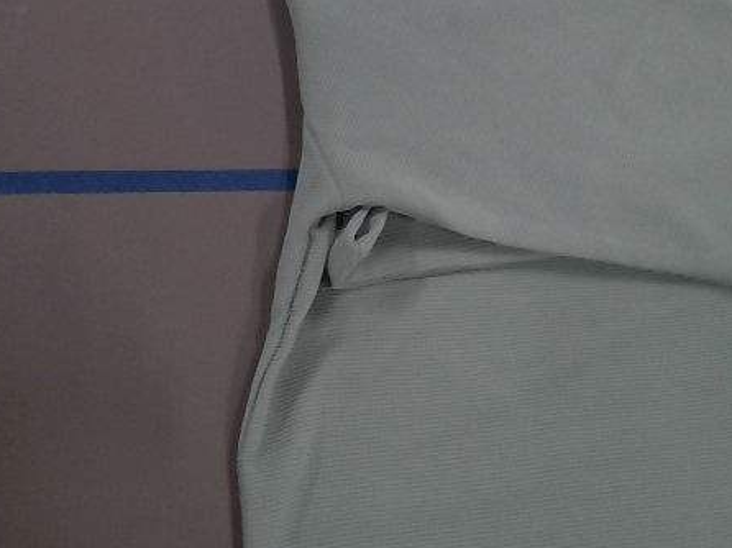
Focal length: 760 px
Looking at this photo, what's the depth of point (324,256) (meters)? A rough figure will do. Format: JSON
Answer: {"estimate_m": 0.33}
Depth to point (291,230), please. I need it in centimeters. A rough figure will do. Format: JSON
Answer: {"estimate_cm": 33}
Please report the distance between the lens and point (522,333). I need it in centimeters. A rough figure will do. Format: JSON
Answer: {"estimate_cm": 34}
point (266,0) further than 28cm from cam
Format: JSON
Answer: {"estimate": true}
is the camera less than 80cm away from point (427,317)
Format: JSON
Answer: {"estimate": true}
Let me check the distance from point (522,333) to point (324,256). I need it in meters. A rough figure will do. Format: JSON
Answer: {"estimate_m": 0.09}
